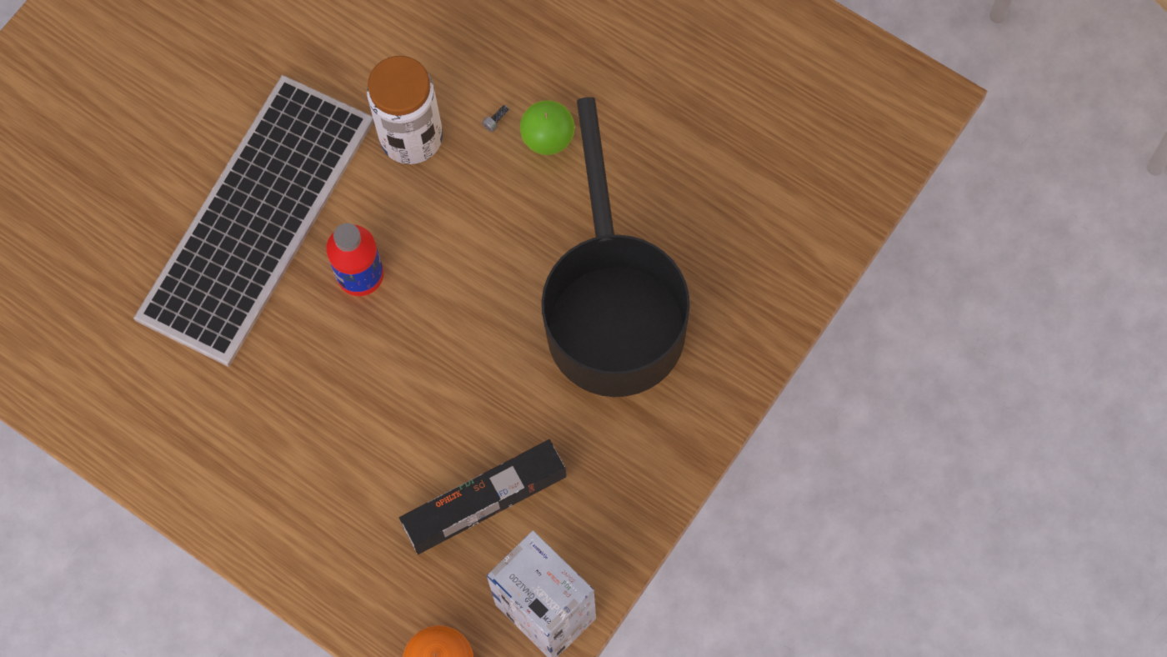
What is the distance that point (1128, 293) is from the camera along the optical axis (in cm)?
341.4

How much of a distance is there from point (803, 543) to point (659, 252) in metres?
1.036

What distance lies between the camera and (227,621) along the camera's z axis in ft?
10.715

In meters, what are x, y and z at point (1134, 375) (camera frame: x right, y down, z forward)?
(0.898, 0.077, 3.367)

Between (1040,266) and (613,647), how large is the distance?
0.955 meters

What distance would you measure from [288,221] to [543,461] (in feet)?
1.441

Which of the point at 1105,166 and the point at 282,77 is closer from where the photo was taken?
the point at 282,77

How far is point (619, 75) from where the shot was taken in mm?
2560

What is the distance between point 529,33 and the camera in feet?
8.471

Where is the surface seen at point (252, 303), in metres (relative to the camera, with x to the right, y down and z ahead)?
(-0.393, -0.030, 2.453)

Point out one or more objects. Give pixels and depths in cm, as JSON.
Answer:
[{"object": "box", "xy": [483, 496], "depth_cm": 234.0}, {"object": "keyboard", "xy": [254, 220], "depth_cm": 248.8}]

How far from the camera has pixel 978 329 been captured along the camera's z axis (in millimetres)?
3399

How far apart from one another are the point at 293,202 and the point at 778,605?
3.824 feet

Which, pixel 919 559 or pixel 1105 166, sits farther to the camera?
pixel 1105 166

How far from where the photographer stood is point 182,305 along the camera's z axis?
2.457m

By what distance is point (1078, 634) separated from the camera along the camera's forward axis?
3229 mm

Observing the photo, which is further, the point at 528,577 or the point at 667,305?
the point at 667,305

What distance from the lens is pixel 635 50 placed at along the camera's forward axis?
257.1 centimetres
